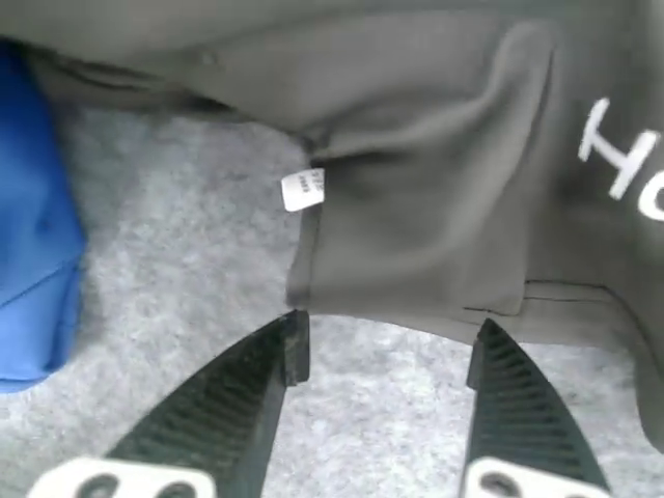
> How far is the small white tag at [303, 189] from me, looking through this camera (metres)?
0.149m.
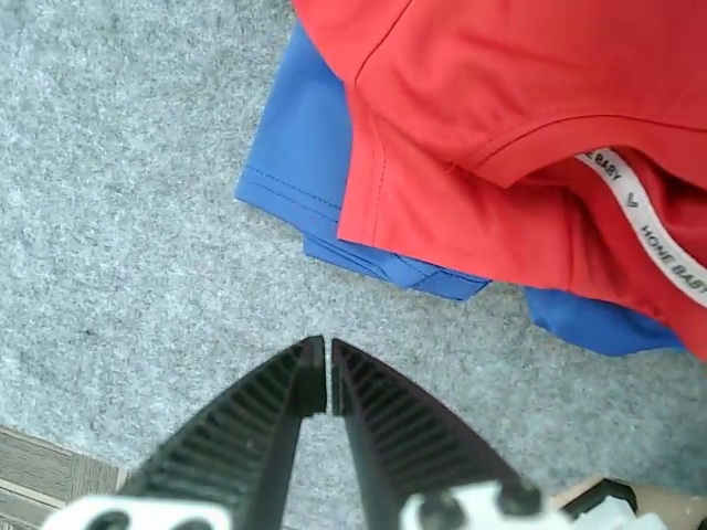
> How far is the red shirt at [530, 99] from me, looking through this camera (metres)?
0.167m.
